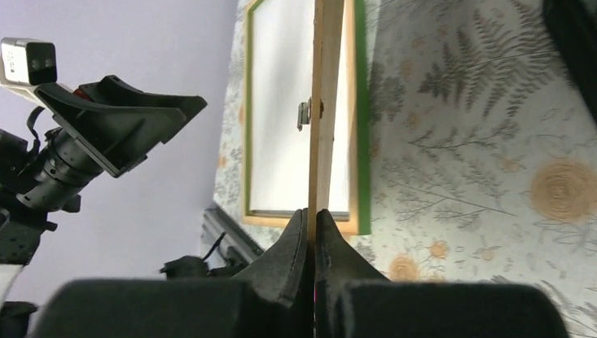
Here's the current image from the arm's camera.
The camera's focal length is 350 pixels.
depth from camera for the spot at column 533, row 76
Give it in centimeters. 26.1 centimeters
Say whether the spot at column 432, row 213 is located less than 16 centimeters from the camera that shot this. no
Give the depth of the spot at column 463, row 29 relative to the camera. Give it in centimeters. 31.5 centimeters
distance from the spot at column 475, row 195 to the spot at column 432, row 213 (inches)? 1.9 inches
